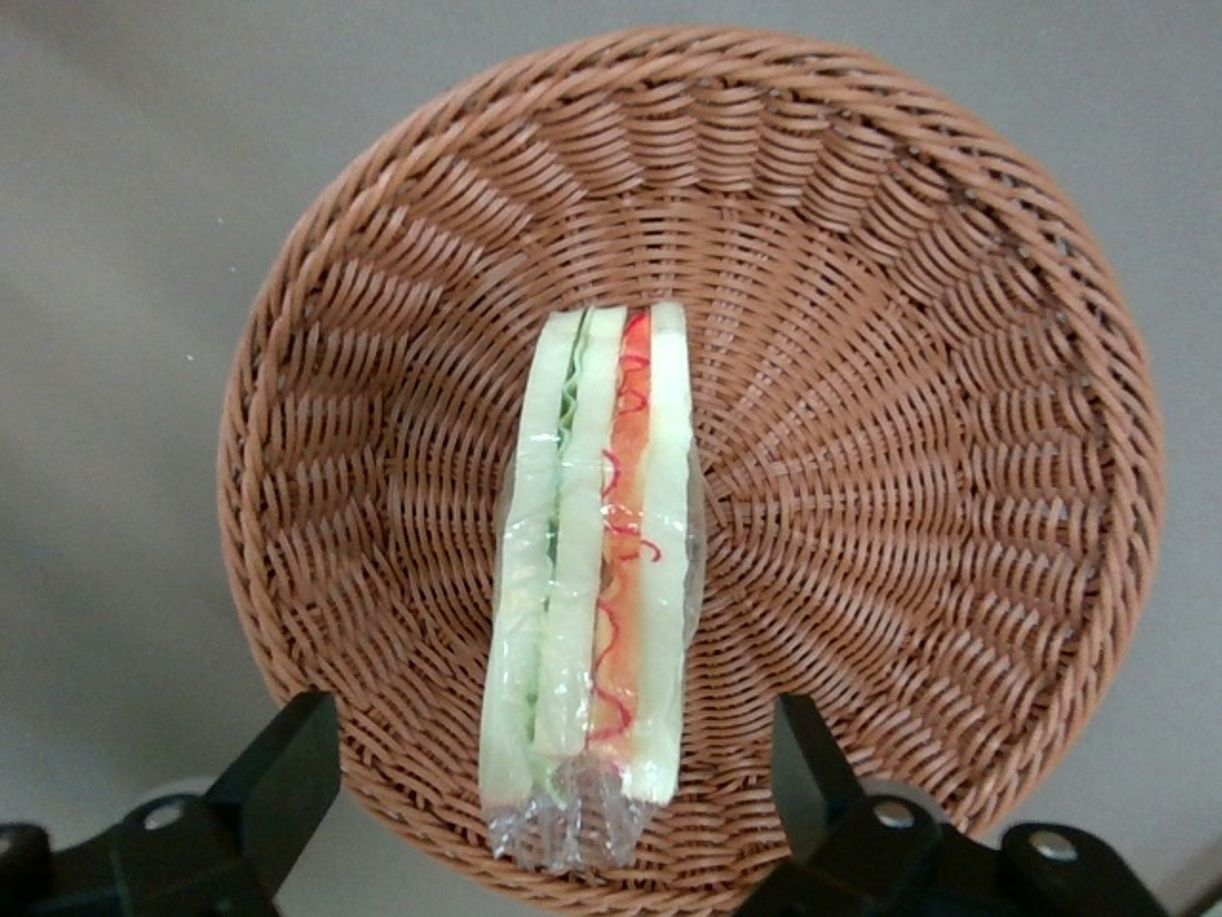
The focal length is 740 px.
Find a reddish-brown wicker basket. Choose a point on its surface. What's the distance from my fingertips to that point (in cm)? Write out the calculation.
Where the fingertips would meet: at (561, 705), depth ~ 16.3 cm
Reddish-brown wicker basket: at (898, 383), depth ~ 25.7 cm
Ahead = object depth - fingertip depth = 25.7 - 16.3 = 9.4 cm
Right of the fingertips ~ 11.0 cm
Down from the fingertips ~ -8.2 cm
Distance = sqrt(ahead**2 + right**2 + down**2) = sqrt(9.4**2 + 11.0**2 + (-8.2)**2) = 16.6 cm
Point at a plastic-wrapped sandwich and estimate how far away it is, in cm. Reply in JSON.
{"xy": [589, 595], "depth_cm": 19.0}
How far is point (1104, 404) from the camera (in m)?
0.213
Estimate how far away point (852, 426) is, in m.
0.259
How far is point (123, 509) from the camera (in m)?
0.296
